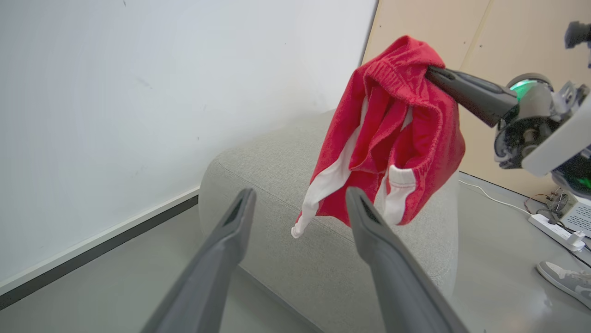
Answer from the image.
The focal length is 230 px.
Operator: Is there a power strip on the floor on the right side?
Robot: Yes, on the right.
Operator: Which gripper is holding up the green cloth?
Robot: The cloth is actually red with white trim, and it's held by the other robot arm's gripper coming in from the right.
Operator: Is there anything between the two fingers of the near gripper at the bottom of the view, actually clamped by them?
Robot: No, the near gripper's fingers are open and not clamping anything.
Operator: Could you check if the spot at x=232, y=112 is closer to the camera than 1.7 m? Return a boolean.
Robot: True
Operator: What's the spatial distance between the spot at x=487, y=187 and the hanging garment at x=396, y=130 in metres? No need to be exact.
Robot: 1.68 m
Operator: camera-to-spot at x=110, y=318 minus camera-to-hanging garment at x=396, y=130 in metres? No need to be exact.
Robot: 0.29 m
